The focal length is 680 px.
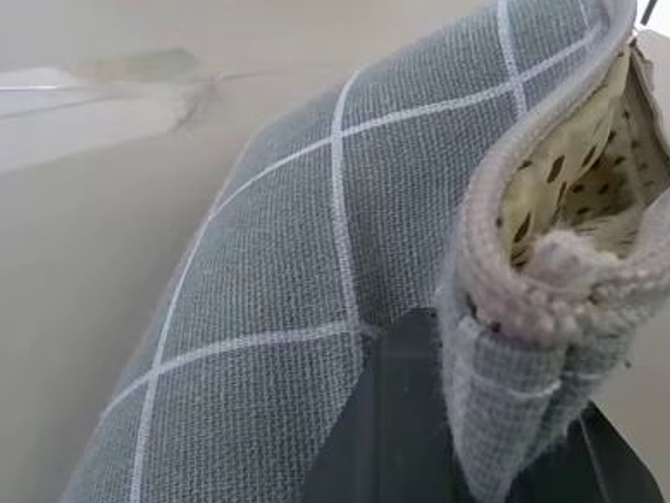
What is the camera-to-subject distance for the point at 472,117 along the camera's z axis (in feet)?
0.39

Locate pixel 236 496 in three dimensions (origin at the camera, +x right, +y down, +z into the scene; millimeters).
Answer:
(-13, 32, 88)

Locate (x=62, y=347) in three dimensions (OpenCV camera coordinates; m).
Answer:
(-0.058, 0.021, 0.149)

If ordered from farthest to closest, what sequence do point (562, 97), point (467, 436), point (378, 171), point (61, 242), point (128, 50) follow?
point (128, 50) → point (61, 242) → point (378, 171) → point (562, 97) → point (467, 436)

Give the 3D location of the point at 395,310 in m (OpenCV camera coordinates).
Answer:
(0.009, 0.009, 0.103)

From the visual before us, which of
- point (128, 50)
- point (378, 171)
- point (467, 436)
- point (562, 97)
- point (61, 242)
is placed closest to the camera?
point (467, 436)

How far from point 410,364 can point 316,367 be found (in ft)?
0.10

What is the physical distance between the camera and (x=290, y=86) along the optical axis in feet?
0.97

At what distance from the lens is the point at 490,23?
0.13 meters

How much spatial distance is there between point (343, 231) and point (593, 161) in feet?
0.14

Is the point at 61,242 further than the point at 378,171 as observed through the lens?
Yes

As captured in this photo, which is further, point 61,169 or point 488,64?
point 61,169

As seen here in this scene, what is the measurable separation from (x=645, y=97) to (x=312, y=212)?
2.24 inches

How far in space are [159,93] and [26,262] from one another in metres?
0.11

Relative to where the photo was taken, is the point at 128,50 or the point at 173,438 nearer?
the point at 173,438

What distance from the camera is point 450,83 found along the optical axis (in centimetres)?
12.7

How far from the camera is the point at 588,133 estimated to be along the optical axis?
8.9 cm

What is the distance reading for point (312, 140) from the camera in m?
0.14

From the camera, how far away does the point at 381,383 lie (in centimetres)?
7.0

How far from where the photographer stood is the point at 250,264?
0.12m

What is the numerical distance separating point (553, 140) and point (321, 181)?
0.05 m

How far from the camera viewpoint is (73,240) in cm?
18.2

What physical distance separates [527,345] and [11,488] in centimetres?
10.0
